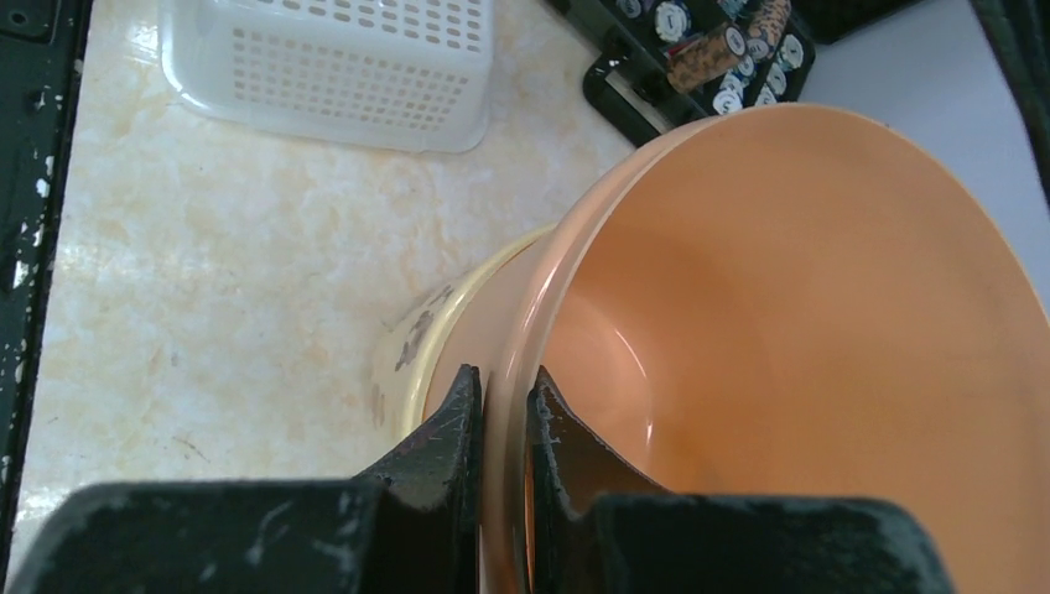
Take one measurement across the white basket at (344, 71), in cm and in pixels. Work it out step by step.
Real size ≈ 24.1 cm
Edge pixels: (166, 76), (488, 76)
Apparent size = 488 − 166 = 322 px
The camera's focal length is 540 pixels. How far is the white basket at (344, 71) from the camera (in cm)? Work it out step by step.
Depth = focal length × real size ÷ apparent size = 540 × 24.1 ÷ 322 = 40.4 cm
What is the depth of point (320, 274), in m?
0.445
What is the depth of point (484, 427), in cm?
9.7
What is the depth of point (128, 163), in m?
0.385
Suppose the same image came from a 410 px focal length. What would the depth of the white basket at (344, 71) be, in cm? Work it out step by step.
Depth = focal length × real size ÷ apparent size = 410 × 24.1 ÷ 322 = 30.7 cm
